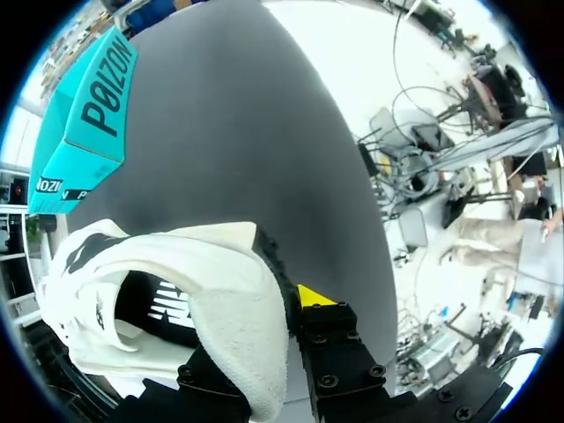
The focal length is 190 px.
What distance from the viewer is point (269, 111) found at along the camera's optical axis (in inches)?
10.42

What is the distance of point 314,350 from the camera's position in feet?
0.203

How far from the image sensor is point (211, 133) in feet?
0.848

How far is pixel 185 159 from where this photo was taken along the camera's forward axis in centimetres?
25.5

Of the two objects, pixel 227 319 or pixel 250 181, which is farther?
pixel 250 181

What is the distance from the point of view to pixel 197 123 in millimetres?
257

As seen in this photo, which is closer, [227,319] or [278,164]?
[227,319]

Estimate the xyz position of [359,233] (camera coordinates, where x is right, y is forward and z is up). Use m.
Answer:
(0.119, 0.269, -0.026)

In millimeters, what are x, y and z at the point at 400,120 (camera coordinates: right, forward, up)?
(599, 717, 487)

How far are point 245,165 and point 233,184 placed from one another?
0.108ft

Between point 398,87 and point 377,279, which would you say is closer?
point 377,279

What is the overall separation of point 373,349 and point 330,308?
1.074 feet

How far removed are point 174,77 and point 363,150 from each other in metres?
0.951

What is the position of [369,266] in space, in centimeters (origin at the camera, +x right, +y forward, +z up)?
(14.0, 27.0, -8.2)

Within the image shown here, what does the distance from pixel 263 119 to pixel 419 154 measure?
92.1cm

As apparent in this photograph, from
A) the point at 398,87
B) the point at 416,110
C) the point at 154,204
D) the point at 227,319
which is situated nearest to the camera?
the point at 227,319

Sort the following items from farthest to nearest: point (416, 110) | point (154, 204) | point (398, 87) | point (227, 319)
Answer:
point (398, 87)
point (416, 110)
point (154, 204)
point (227, 319)

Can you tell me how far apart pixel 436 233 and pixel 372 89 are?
1.143m

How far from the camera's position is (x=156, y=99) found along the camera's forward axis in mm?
252

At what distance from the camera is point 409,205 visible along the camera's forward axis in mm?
864

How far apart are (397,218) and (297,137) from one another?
0.894 meters

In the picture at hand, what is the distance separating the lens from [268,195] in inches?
10.32

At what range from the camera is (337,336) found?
6.9cm
